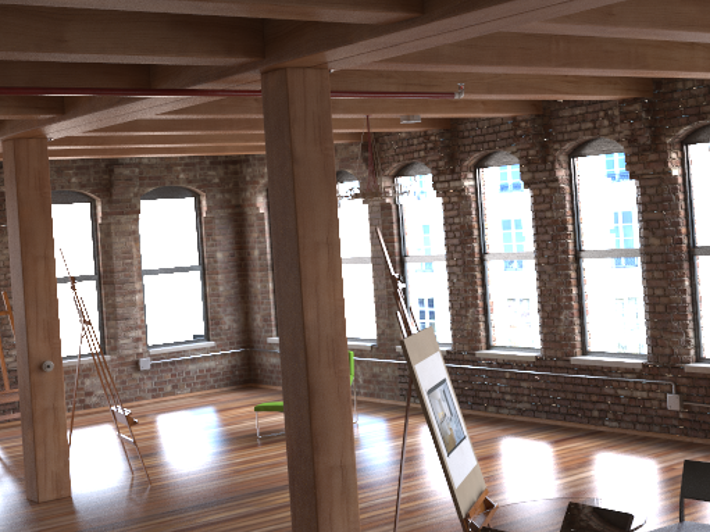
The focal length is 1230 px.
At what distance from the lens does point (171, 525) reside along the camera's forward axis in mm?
9498

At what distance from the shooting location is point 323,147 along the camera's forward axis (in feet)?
23.4

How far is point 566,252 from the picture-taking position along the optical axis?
39.8ft

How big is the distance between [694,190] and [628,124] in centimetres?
84

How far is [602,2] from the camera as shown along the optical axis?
5.38 metres

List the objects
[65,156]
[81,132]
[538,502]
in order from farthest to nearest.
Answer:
[65,156], [81,132], [538,502]

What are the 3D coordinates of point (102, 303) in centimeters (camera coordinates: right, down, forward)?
(-326, 48, 1639)

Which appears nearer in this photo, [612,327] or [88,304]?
[612,327]

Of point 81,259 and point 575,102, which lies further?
point 81,259

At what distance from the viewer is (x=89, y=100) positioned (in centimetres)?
898

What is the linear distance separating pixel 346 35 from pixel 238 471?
6.02 metres

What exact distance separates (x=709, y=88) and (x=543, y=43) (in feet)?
9.34

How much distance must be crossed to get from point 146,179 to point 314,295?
986cm

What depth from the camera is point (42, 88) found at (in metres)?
7.07

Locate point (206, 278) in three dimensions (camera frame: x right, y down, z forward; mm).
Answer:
(-2024, 163, 17193)

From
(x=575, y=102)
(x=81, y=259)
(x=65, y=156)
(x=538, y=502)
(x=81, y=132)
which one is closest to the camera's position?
(x=538, y=502)

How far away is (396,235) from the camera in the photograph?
47.8 ft

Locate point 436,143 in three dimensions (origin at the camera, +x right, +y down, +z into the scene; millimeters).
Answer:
(887, -1323, 13249)

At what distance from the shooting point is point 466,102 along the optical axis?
11.5 m

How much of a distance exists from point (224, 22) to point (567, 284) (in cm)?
624

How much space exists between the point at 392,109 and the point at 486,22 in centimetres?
527

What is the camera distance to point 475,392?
527 inches
